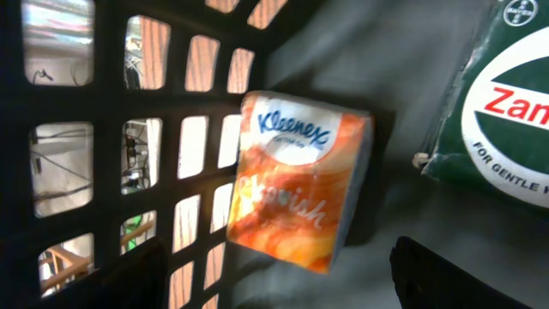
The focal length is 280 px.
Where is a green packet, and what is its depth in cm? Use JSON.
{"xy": [491, 153], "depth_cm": 9.0}
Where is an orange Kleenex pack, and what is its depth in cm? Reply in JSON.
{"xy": [305, 136], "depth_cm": 11.1}
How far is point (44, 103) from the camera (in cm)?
6.5
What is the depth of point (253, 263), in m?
0.168
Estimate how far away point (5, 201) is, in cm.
6.5
